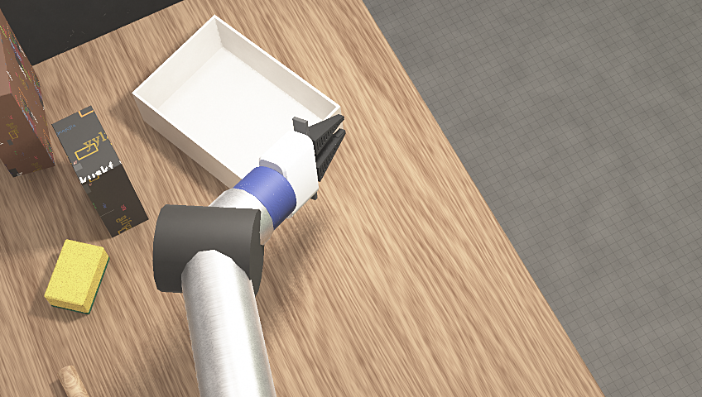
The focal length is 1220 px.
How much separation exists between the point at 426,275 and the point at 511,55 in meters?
1.188

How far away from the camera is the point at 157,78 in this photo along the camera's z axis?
5.865 ft

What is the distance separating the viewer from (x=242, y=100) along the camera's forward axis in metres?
1.837

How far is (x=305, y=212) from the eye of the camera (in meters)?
1.753

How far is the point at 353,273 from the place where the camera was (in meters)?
1.707

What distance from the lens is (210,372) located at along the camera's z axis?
48.57 inches

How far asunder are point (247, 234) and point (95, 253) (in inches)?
17.29

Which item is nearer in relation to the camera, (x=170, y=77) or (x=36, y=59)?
(x=170, y=77)

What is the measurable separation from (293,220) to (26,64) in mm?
462

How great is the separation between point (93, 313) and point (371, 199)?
0.424m

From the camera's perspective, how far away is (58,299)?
65.95 inches

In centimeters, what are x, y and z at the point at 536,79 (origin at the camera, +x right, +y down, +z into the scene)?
(41.6, -26.7, 274.4)

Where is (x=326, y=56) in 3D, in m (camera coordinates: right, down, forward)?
(-0.037, -0.217, 1.865)

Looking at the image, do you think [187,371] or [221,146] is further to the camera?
[221,146]

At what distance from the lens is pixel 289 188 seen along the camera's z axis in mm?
1430

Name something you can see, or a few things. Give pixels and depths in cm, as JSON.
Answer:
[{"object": "sponge", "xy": [77, 276], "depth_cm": 168.7}, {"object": "box", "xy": [100, 171], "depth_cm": 160.1}]

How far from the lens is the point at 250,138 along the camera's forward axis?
1.807 metres
